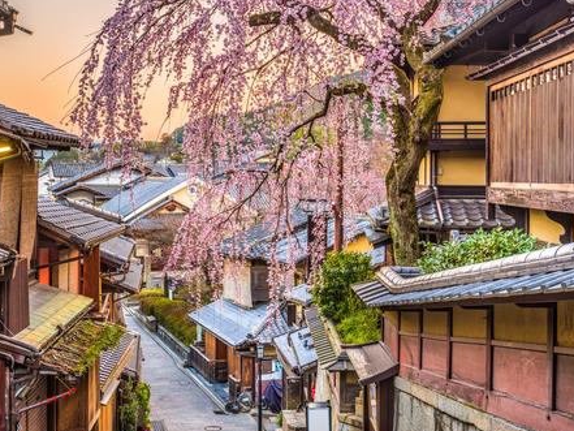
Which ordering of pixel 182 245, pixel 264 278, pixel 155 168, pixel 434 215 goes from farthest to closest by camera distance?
pixel 155 168 > pixel 264 278 > pixel 434 215 > pixel 182 245

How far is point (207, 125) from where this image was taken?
1288 centimetres

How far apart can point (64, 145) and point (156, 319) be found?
37.9 m

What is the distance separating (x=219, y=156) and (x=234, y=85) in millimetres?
1867

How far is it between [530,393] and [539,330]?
708mm

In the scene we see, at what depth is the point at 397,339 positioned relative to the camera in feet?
45.7

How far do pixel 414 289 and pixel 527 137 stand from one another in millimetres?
2571

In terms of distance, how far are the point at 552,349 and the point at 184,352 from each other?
38013 millimetres

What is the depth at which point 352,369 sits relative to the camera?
15.6 meters

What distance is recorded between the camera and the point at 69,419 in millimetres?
15373

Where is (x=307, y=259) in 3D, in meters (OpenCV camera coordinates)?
(0.76, 1.62, 28.67)

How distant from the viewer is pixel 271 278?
1795 cm

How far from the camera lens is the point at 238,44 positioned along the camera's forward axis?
36.5 ft

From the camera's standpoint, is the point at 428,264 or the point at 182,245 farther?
the point at 182,245

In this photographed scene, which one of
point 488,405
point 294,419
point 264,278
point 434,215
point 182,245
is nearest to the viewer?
point 488,405

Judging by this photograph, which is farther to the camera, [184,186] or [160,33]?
[184,186]

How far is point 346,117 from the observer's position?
608 inches

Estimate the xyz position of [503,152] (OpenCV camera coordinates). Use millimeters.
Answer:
(3112, -901, 11329)

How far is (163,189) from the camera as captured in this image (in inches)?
2042

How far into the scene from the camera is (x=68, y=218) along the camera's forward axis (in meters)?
18.5

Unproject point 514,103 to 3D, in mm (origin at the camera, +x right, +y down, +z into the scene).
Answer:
(3126, -1537, 10793)

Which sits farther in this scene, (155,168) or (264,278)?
(155,168)

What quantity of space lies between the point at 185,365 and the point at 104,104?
108ft
